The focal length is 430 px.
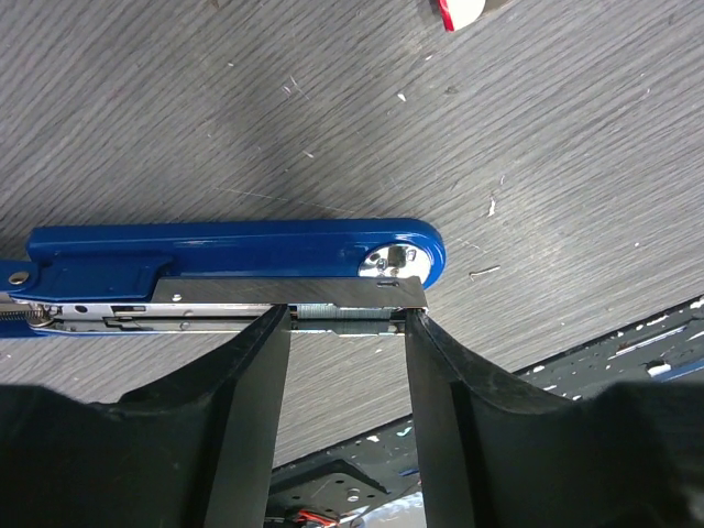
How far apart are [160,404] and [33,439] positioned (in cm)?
3.2

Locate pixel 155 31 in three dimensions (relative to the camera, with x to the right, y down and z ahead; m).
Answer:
(-0.053, -0.063, 0.114)

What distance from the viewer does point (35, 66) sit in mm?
118

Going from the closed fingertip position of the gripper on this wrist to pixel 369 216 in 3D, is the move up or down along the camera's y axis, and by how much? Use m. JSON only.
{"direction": "up", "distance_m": 0.035}

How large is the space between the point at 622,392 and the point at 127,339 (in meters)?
0.21

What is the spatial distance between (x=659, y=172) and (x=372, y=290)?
4.58 inches

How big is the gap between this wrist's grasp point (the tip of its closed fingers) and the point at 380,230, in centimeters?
3.2

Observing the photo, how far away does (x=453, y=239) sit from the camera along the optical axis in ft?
0.57

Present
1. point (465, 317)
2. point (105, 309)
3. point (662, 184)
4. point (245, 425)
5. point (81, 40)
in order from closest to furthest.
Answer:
point (245, 425) < point (81, 40) < point (105, 309) < point (662, 184) < point (465, 317)

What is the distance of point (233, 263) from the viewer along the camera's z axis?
14.7cm

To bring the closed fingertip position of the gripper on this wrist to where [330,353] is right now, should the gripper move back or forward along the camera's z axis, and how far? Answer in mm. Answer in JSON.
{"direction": "forward", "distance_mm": 68}

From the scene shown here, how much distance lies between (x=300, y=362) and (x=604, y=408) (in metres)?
0.19

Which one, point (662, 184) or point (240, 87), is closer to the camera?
point (240, 87)

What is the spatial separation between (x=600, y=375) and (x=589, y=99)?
0.18m

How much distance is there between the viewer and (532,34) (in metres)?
0.12

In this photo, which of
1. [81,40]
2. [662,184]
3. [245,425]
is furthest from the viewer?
[662,184]

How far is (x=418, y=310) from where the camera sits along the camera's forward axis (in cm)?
14.0

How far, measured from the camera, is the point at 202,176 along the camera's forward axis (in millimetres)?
145

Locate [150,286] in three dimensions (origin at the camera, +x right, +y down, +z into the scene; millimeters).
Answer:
(-65, 7, 138)

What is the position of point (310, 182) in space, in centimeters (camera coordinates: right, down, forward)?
(-1.4, -2.9, 15.0)

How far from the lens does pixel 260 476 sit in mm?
103

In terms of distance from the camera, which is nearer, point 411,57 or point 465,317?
point 411,57

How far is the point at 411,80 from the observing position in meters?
0.13

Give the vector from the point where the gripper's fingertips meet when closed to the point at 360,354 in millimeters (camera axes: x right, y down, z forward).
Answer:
(6, 28, 70)

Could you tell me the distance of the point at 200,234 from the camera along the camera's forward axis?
14.8cm

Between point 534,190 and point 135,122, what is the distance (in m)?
0.14
